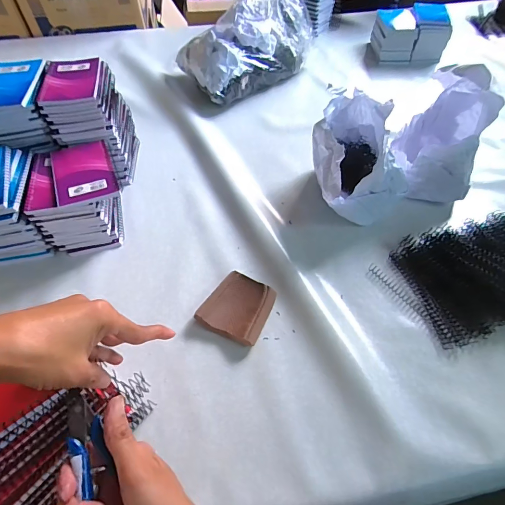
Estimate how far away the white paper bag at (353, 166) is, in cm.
55.8
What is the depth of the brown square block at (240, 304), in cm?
45.9
